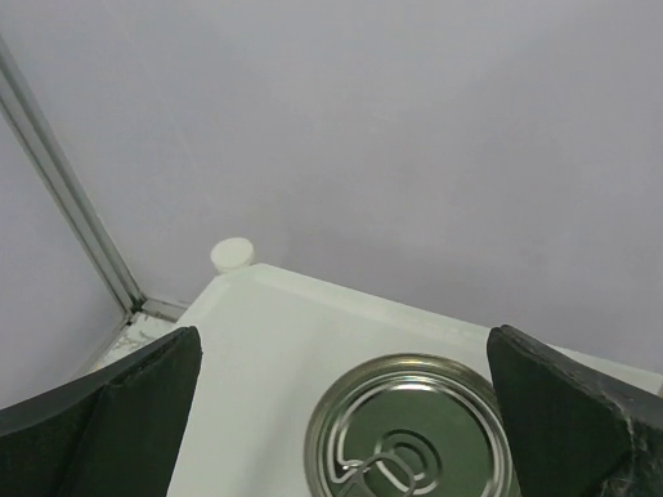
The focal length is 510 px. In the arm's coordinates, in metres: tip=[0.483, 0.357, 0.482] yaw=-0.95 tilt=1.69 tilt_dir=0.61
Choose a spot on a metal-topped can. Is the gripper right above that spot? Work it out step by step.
Metal-topped can: pixel (410, 466)
Where the gripper would land: (359, 446)
Offset right in the image ≈ 0.018 m
Offset up in the image ≈ -0.008 m
Image right, in the arm's axes = (cos(yaw), sin(yaw)) = (cos(-0.95), sin(-0.95)) = (0.582, -0.813)
Image up, in the arm's axes = (-sin(yaw), cos(yaw)) = (0.813, 0.582)
Move = offset right × image right + offset up × image up = 0.018 × (0.582, -0.813) + (-0.008) × (0.813, 0.582) = (0.004, -0.019) m
New position = tip + move = (0.483, 0.357) + (0.004, -0.019) = (0.487, 0.338) m
Distance to move = √(0.004² + (-0.019)²) = 0.019 m
Lined up (within 0.02 m)? 0.019 < 0.02, so yes
